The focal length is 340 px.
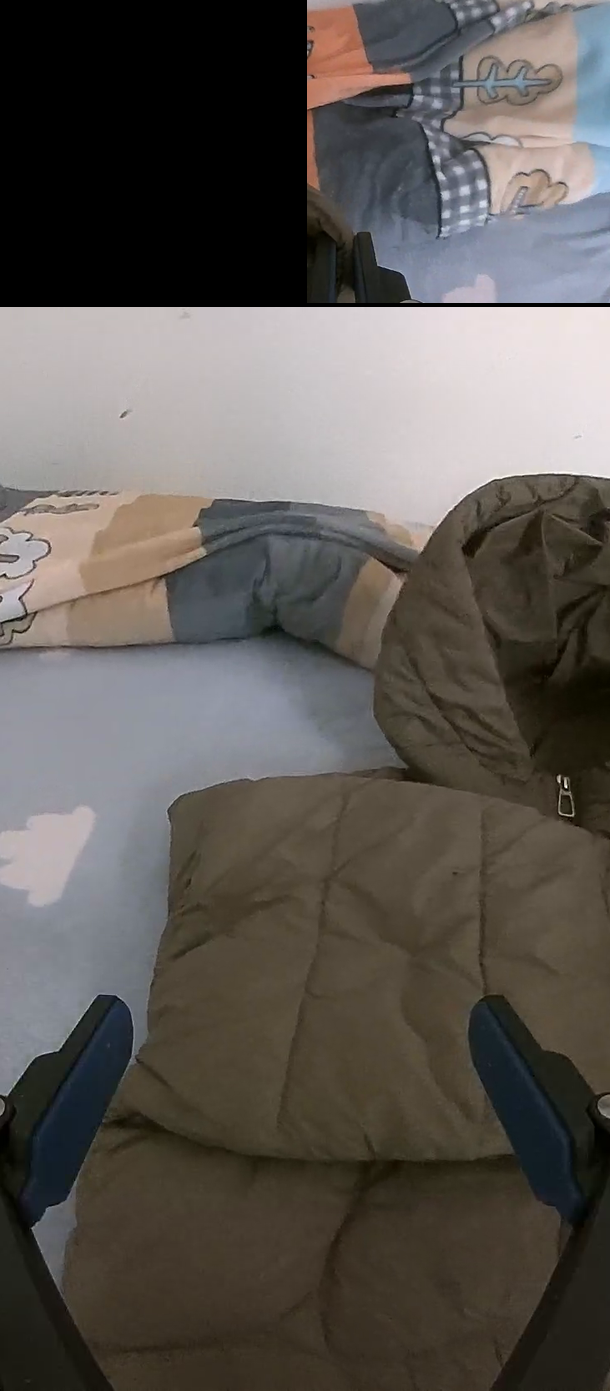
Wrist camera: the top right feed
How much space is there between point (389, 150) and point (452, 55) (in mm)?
151

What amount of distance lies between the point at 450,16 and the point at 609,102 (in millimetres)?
230

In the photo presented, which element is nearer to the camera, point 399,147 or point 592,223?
point 399,147

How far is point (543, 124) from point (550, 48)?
104mm

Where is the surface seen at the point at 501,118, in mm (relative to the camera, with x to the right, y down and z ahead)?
(50, -36, 386)

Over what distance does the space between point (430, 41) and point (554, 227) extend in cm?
28.6

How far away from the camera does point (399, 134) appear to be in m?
0.364

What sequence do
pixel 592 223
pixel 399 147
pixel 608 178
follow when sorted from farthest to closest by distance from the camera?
1. pixel 592 223
2. pixel 608 178
3. pixel 399 147

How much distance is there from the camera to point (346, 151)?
33.8 centimetres

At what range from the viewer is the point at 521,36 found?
0.419 m

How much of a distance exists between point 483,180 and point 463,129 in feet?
0.200

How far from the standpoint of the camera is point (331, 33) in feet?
1.369

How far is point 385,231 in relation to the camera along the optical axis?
13.18 inches

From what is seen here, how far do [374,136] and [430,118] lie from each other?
68 mm

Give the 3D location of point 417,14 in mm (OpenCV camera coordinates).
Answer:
(-47, -185, 440)

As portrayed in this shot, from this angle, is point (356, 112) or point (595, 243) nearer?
point (356, 112)

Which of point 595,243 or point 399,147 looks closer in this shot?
point 399,147

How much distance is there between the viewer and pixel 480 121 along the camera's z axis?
38.6cm

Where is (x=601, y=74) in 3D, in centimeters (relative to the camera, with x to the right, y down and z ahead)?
(18.4, -9.0, 39.2)

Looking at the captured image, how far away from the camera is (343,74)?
0.382 meters

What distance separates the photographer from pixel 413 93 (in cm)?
40.4

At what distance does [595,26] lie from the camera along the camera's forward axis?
0.402 m

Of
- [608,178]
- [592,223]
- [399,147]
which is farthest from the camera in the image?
[592,223]
